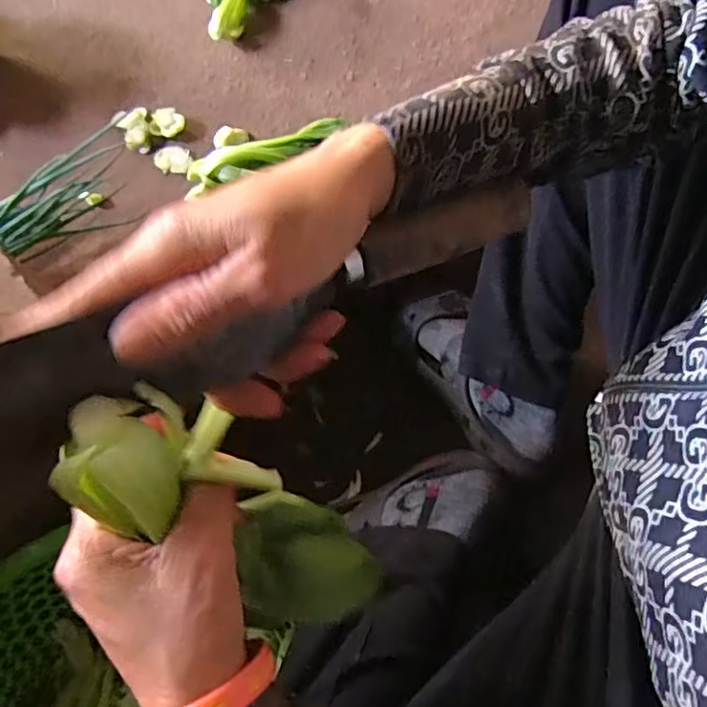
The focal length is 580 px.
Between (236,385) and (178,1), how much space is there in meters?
0.593

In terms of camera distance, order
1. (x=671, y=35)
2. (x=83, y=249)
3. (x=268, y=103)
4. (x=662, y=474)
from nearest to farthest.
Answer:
1. (x=662, y=474)
2. (x=671, y=35)
3. (x=83, y=249)
4. (x=268, y=103)

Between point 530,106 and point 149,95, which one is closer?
point 530,106

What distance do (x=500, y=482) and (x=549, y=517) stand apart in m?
0.056

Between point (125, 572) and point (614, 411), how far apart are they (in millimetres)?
244

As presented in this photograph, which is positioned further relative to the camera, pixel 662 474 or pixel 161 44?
pixel 161 44

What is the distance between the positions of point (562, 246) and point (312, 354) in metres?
0.289

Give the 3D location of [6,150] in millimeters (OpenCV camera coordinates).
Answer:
(-364, -213, 598)

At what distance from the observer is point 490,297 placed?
1.663ft

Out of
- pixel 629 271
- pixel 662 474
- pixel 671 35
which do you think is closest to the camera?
pixel 662 474

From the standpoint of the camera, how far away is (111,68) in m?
0.636

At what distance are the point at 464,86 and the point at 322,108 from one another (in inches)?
14.82

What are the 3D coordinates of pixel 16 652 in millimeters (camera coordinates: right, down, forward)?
(-302, 267, 532)

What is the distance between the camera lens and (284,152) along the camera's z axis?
1.821 ft

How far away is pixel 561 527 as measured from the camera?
1.860 ft

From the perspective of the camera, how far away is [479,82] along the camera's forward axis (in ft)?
0.870

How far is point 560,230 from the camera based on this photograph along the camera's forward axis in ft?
1.516

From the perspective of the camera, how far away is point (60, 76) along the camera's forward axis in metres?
0.634

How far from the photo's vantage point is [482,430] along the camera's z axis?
0.599 metres

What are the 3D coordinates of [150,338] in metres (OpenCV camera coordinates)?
(-0.076, -0.006, 0.216)

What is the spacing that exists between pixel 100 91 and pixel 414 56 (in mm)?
347

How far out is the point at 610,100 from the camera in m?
0.284

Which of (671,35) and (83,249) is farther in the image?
(83,249)
